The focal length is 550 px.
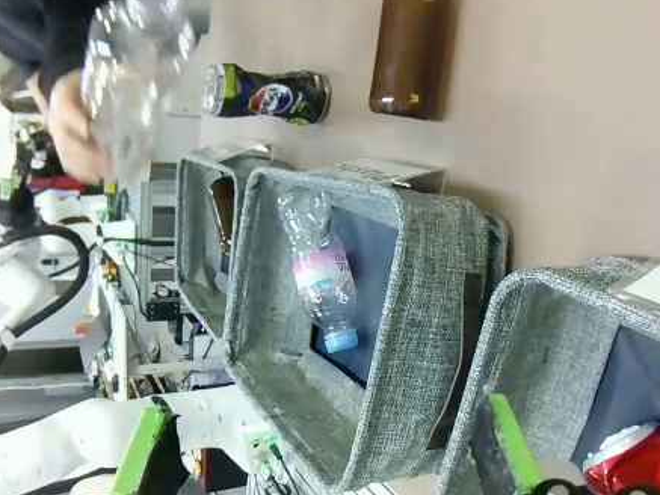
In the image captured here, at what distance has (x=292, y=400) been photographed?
51.4 cm

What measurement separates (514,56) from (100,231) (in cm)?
223.1

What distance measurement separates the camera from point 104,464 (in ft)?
2.795

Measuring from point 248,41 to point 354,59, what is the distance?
0.315m

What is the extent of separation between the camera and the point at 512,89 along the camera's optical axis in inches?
14.54

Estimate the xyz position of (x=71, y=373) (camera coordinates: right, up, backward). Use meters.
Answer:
(-2.725, -1.320, -5.254)

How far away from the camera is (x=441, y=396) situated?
0.357 m

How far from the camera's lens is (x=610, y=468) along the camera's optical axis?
0.242 m

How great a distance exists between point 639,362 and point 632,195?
0.098 m

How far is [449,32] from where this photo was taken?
42.4 centimetres

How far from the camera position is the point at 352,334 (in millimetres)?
530

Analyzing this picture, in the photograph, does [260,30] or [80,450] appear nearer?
[260,30]

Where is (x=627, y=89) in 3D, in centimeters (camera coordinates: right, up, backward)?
(18.0, 9.6, -28.9)

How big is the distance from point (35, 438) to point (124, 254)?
59.67 inches

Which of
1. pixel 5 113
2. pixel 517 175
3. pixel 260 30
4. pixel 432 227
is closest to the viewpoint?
pixel 432 227

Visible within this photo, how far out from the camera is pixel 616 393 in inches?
11.39

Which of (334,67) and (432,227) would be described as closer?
(432,227)
